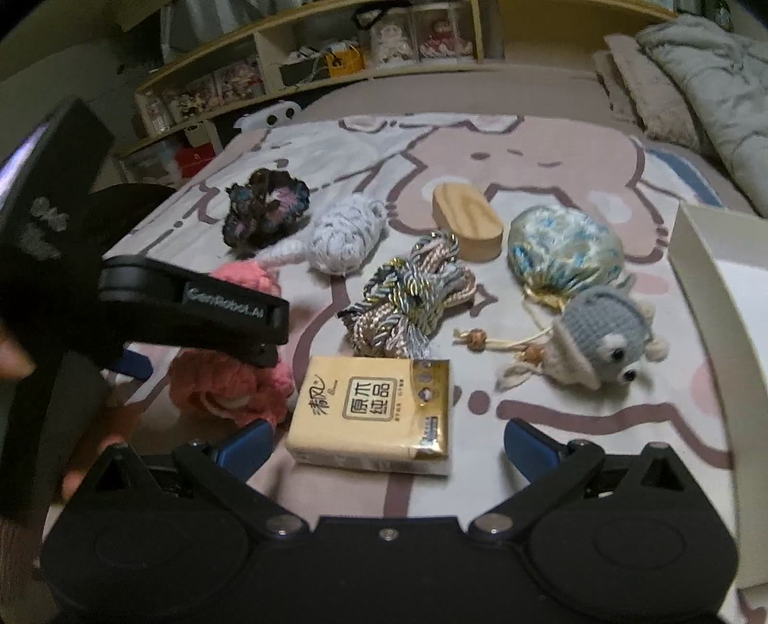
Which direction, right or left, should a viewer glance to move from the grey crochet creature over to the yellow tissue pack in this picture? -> left
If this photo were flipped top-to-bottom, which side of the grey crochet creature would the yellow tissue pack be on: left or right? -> left
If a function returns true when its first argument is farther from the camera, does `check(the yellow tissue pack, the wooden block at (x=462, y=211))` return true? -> no
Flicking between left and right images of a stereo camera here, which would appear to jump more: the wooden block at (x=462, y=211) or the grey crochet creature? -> the grey crochet creature
